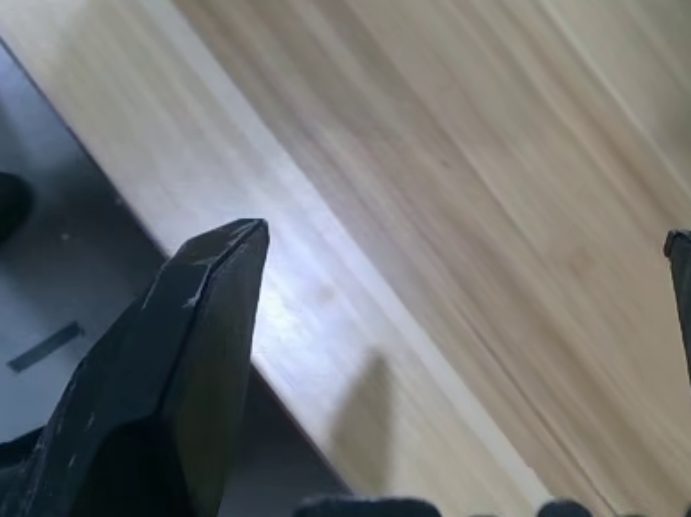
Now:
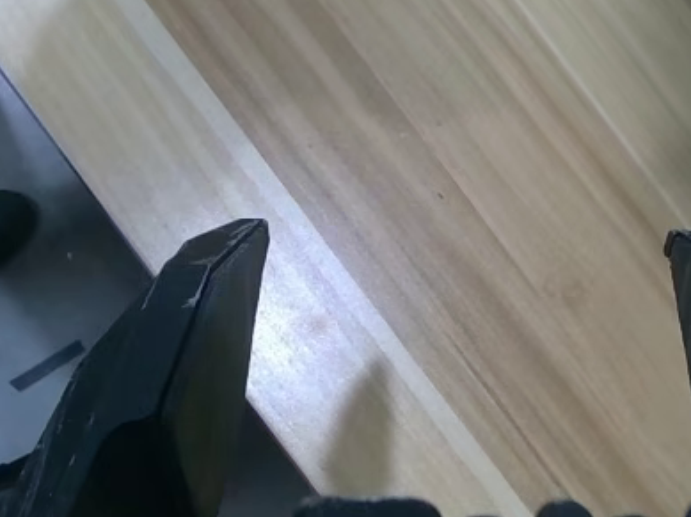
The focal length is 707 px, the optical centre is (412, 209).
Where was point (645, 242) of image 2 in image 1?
[648, 210]
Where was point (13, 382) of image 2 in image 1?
[10, 364]
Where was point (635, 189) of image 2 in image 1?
[638, 157]
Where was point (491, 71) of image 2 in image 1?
[494, 39]
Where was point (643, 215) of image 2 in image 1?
[647, 184]
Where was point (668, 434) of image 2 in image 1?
[674, 399]
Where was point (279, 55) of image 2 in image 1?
[281, 23]
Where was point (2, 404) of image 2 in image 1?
[0, 385]
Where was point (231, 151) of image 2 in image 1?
[234, 120]
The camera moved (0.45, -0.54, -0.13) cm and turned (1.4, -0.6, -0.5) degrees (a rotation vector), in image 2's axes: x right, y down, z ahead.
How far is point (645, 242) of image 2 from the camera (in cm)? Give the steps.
Same point in image 1: (648, 210)
Lens distortion: small
With the camera's turn undone = (648, 210) rotated by (-1.4, 0.6, 0.5) degrees = (656, 229)
Parallax in y = 229 - 242 = -13 px
Pixels from centre = 229 - 209 = 20 px
Depth = (focal length · move down - pixels from centre · move ahead) / parallax = (707 · (-0.54) - 20 · (-0.13)) / (-13) = (-381.78 - (-2.6)) / (-13) = -379.18 / (-13) = 29.2 cm
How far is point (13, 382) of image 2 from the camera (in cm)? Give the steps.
Same point in image 1: (10, 364)
Lens distortion: small
With the camera's turn undone = (10, 364) rotated by (-1.4, 0.6, 0.5) degrees = (16, 378)
Parallax in y = 378 - 382 = -4 px, too small to triangulate
Depth ≈ 66.9 cm
